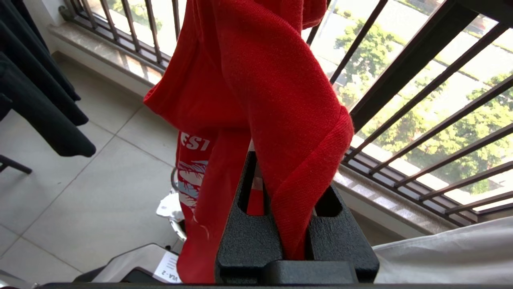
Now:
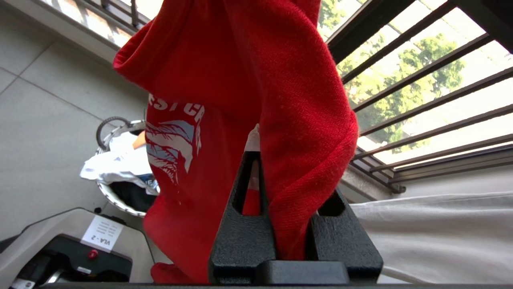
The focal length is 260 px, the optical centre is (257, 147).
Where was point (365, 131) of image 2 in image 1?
[430, 167]
